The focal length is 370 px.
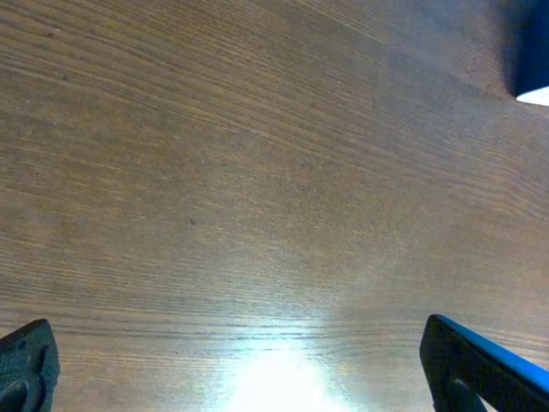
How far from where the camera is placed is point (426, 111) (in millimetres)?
348

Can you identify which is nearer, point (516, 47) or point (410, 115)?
point (410, 115)

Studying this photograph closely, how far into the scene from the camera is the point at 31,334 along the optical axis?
0.262ft

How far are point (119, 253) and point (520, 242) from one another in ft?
1.392

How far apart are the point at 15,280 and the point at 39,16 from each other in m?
0.166

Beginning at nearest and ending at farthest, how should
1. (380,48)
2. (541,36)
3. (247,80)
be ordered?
(247,80) < (380,48) < (541,36)

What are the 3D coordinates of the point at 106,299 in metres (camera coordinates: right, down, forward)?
(-0.118, 0.066, 0.252)

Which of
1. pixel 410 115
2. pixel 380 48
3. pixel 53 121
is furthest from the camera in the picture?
pixel 410 115

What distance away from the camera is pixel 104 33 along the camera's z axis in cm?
22.7

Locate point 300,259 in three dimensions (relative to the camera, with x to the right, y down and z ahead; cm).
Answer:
(2.1, 4.5, 31.6)

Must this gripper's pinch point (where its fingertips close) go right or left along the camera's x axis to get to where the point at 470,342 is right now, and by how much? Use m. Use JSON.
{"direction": "right", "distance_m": 0.051}

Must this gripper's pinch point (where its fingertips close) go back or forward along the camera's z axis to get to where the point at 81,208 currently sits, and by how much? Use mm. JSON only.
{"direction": "forward", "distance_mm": 142}

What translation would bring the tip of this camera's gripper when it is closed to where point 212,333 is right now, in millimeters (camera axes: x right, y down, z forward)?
(-40, 67, 196)

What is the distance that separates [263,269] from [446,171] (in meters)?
0.205

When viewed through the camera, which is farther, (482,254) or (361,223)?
(482,254)

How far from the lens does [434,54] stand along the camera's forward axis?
1.124 ft

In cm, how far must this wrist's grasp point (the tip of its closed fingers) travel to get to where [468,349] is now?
5.2

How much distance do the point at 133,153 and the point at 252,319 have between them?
0.162 meters

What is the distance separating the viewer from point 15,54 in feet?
0.681

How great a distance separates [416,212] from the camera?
14.30 inches

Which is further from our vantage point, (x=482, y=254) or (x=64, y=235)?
(x=482, y=254)

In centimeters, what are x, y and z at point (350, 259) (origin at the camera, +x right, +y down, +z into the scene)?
(6.7, 4.7, 33.8)

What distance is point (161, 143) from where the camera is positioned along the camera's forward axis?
0.252 m

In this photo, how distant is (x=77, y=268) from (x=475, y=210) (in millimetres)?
374

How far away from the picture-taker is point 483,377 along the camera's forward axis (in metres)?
0.076

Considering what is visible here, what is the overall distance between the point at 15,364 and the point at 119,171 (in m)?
0.185

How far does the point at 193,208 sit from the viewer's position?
0.269m
